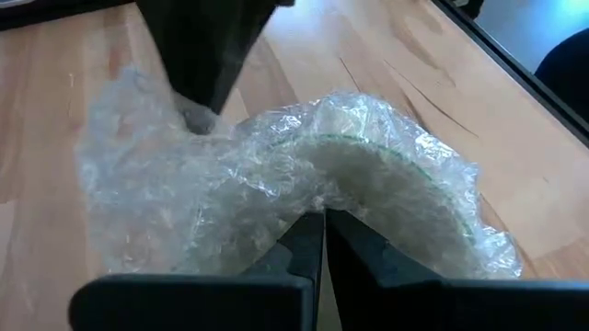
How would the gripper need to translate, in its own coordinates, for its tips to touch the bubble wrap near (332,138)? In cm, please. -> Looks like 0.2 cm right, 3.0 cm up and 0.5 cm forward.
